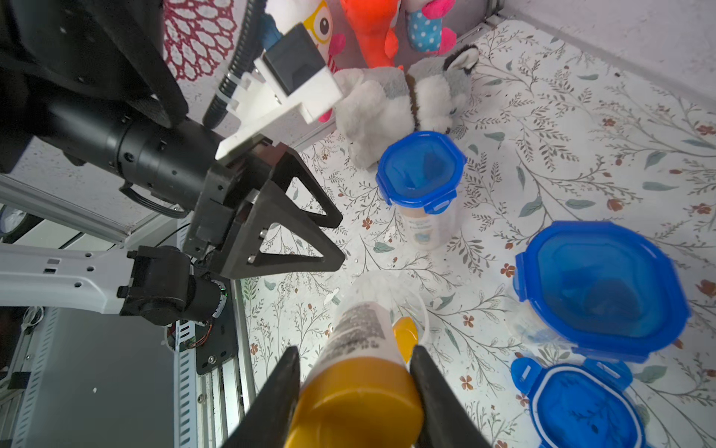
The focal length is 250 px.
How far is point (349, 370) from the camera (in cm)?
7.7
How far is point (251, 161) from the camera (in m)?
0.168
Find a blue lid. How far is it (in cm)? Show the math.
Location: (421, 165)
Edge pixels: (379, 161), (460, 179)
Span in the image = sqrt((460 - 379)^2 + (179 - 161)^2) = 83 px
True span ≈ 8.4 cm
Distance from the camera = focal length * true span / span in the image = 250 * 8.4 / 83 = 25.3 cm
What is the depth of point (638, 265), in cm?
16.7
